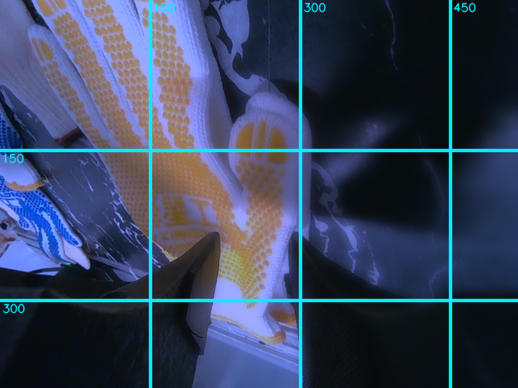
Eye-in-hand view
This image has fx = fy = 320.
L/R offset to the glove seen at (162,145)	5 cm left
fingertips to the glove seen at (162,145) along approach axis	4 cm
